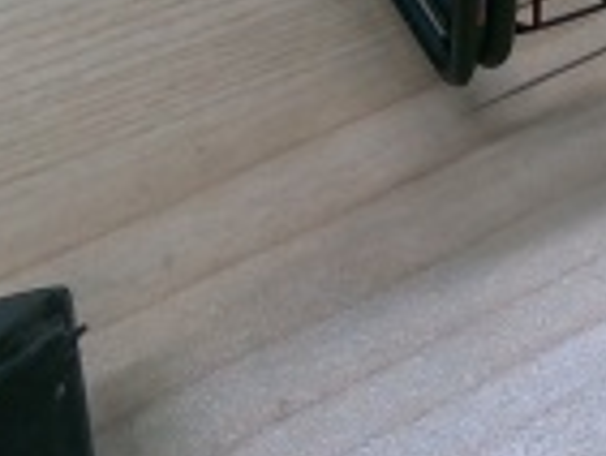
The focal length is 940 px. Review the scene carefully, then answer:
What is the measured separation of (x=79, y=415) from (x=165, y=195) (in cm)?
3.8

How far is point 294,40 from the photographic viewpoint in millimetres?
126

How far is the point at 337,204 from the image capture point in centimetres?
11.3

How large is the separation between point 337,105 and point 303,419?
4.1 centimetres

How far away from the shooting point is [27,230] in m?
0.117

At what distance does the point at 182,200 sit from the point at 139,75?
2.0 cm

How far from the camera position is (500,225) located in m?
0.109

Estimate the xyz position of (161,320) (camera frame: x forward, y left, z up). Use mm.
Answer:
(109, 16, -11)

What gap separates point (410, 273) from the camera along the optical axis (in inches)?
4.23

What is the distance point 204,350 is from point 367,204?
0.084 ft

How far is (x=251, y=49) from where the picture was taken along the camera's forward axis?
0.126m

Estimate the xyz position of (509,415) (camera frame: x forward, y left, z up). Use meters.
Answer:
(0.098, -0.022, -0.020)

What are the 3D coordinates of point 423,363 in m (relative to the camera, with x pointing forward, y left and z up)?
(0.102, -0.013, -0.015)

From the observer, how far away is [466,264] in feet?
0.351

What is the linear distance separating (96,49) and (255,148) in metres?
0.027

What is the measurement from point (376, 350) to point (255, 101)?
38 millimetres

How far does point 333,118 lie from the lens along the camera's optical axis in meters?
0.119

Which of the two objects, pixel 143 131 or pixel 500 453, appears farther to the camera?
pixel 143 131

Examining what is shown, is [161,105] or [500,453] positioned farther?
[161,105]

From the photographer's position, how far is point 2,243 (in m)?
0.117

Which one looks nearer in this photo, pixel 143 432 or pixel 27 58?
pixel 143 432
